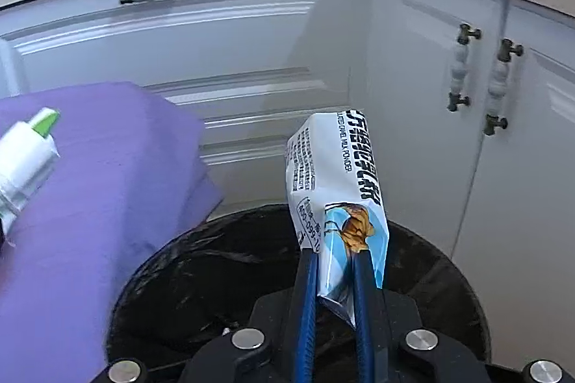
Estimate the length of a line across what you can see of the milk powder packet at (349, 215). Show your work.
Real size ≈ 3.3 cm
Endpoints: (295, 227), (383, 209)
Apparent size = √((383 − 295)² + (227 − 209)²) = 90 px
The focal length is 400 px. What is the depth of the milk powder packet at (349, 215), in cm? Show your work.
Depth = focal length × real size / apparent size = 400 × 3.3 / 90 = 14.7 cm
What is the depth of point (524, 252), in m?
0.443
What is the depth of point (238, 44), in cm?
72.1
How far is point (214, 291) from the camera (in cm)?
34.9
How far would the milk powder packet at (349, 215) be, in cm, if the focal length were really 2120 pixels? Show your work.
Depth = focal length × real size / apparent size = 2120 × 3.3 / 90 = 77.7 cm
